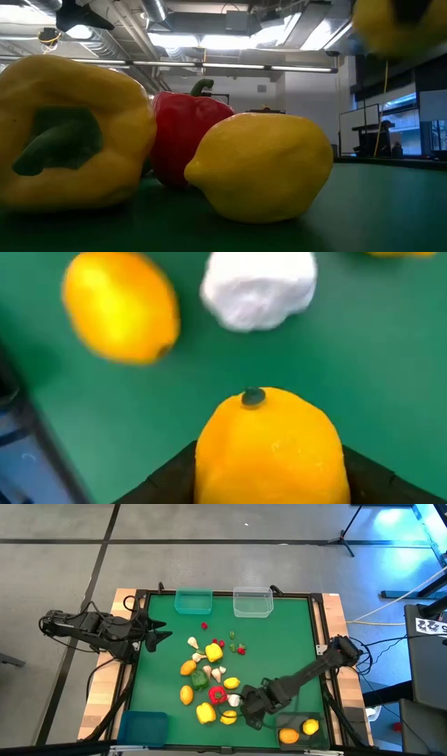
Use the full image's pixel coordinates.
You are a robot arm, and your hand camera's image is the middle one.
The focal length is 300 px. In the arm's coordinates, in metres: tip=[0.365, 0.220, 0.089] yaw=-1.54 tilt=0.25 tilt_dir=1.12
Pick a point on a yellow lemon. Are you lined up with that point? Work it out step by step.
Yellow lemon: pixel (268, 464)
Where the gripper would land: (253, 454)
Gap right in the image ≈ 0.008 m
Gap up in the image ≈ 0.013 m (measured parallel to the ground, though from here the point appears below the landing spot)
Image right, in the arm's axes = (cos(yaw), sin(yaw)) = (cos(-1.54), sin(-1.54)) = (0.031, -1.000)
Image up, in the arm's axes = (-sin(yaw), cos(yaw)) = (1.000, 0.031)
Move = gap right × image right + gap up × image up = 0.008 × (0.031, -1.000) + 0.013 × (1.000, 0.031) = (0.013, -0.008) m
Target = tip + move = (0.365, 0.220) + (0.013, -0.008) = (0.378, 0.212) m
Distance to move = √(0.013² + (-0.008)²) = 0.015 m
Lined up (within 0.02 m)? 0.015 < 0.02, so yes
